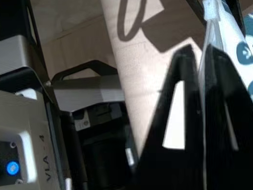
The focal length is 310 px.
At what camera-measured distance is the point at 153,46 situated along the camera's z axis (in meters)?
0.323

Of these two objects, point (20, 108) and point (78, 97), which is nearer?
point (20, 108)

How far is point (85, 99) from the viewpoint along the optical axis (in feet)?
3.053

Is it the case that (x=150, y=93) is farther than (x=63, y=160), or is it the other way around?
(x=63, y=160)

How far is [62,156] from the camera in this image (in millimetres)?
485

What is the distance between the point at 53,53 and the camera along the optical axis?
1.336 m

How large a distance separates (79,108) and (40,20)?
63.0cm

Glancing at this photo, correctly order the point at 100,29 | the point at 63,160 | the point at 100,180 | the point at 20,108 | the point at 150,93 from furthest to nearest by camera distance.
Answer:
1. the point at 100,29
2. the point at 100,180
3. the point at 63,160
4. the point at 20,108
5. the point at 150,93

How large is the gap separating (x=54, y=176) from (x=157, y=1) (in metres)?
0.272

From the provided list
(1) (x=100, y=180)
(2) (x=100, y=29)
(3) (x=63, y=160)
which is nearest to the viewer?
(3) (x=63, y=160)

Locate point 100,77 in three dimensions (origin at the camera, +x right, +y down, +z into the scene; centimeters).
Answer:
(-7.3, -5.4, 94.7)

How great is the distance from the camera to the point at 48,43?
1.356 metres

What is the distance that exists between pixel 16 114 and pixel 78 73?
0.589 meters

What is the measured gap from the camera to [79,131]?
0.969 m

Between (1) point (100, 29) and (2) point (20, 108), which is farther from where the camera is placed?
(1) point (100, 29)

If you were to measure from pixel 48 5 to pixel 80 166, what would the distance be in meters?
0.998

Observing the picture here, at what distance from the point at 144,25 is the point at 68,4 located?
110.7cm

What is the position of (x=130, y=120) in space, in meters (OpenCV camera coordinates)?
(0.006, 0.026, 0.332)

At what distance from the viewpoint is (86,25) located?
4.282 ft

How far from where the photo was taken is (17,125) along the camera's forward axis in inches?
15.97

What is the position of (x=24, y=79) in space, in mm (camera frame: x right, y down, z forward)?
(-148, -24, 492)

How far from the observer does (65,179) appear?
1.548 ft

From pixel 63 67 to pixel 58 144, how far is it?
33.44 inches
